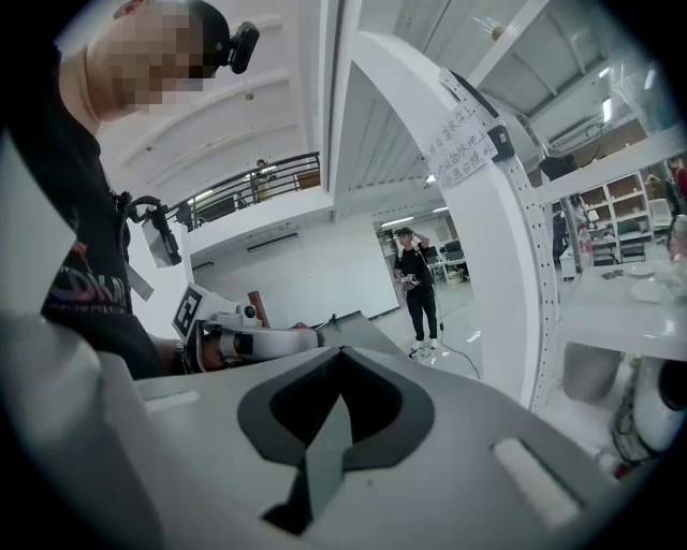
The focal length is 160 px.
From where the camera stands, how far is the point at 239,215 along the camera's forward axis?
2713 millimetres

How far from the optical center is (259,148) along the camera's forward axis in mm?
4251

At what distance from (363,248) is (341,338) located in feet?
7.412

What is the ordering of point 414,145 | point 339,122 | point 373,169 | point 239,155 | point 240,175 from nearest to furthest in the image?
point 339,122, point 414,145, point 373,169, point 240,175, point 239,155

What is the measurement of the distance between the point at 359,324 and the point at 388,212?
3487 millimetres

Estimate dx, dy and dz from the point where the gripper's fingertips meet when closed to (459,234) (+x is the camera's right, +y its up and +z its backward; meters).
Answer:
(0.446, 0.186, -0.425)

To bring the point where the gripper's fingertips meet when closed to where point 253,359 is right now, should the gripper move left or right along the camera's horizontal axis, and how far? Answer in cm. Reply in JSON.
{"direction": "left", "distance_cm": 9.2}

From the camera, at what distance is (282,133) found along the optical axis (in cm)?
401.5

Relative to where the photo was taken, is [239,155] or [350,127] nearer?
[350,127]

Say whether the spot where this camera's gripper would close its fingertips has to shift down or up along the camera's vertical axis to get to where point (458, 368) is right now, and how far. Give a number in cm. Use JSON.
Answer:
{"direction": "down", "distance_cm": 107.6}

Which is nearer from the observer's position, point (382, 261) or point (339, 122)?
point (339, 122)

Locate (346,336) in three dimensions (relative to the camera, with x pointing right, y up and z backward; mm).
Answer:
(44, -1242, -2879)

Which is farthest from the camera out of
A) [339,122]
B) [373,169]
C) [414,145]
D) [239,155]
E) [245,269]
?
[239,155]

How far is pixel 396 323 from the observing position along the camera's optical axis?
334.1 centimetres

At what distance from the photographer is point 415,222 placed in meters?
5.446

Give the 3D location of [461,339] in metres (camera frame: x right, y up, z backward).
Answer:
(1.693, -1.015, -1.942)

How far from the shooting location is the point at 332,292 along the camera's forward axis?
3912 millimetres

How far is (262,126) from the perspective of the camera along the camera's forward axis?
352.3cm

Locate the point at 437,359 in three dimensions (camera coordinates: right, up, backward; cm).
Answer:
(120.4, -115.2, -176.7)

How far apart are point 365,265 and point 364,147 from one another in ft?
8.856

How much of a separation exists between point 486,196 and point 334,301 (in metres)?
3.736

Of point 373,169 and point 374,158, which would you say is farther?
point 373,169

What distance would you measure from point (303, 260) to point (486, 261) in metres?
3.697

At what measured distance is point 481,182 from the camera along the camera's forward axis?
371 millimetres

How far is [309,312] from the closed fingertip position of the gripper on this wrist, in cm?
391.2

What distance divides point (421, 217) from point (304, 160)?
4.121 m

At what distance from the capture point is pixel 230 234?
2.694m
